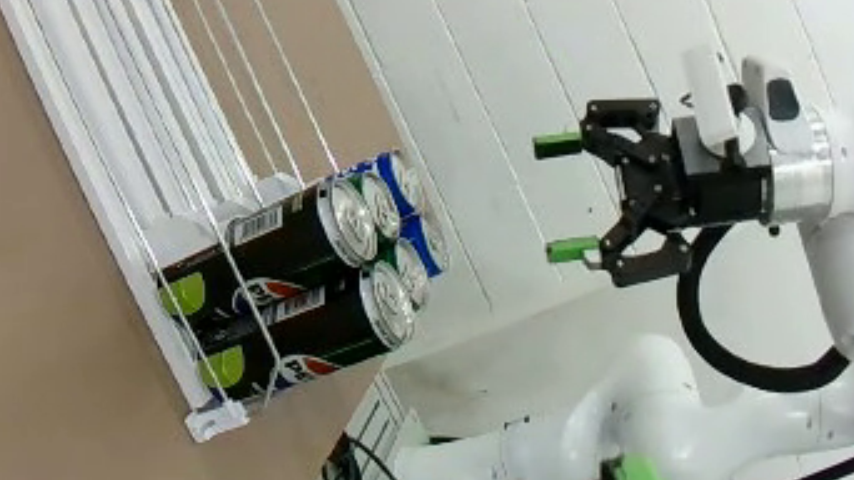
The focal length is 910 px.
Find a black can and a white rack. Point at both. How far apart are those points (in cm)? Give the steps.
Black can: at (350, 321), depth ≈ 52.9 cm
White rack: at (163, 166), depth ≈ 63.0 cm
Offset across the image ≈ 16.8 cm
Depth offset = 63.0 − 52.9 = 10.1 cm
Straight-line distance = √(offset across the image² + depth offset²) = √(16.8² + 10.1²) = 19.6 cm
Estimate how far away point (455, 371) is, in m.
2.369
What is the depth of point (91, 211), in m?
0.548
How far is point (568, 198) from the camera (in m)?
2.140
